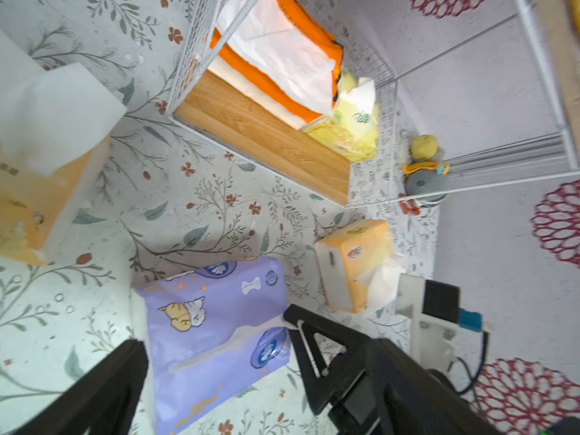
**Question:** Quick one: fingertip distance to the pale yellow-orange tissue box at <350, 253> in cm?
**Answer:** approx. 27.5cm

**Question:** Looking at the image, is the purple pack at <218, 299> situated on the gripper's left or right?
**Answer:** left

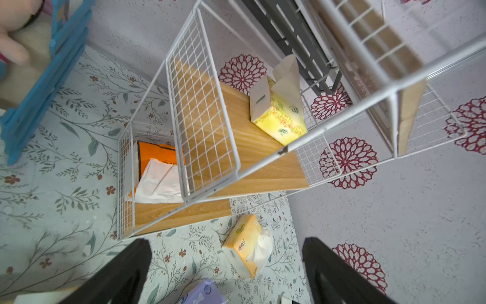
**Question:** Quick one: fingertip distance to the purple tissue box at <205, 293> in cm?
**Answer:** approx. 32.7cm

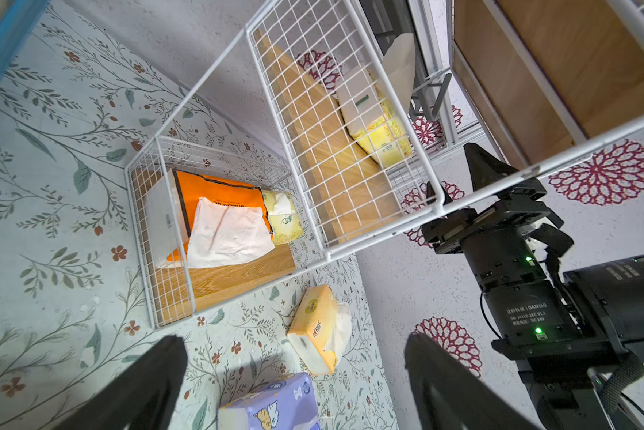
**Question:** Quick one: fingertip distance to the purple tissue pack in cm?
**Answer:** approx. 27.8cm

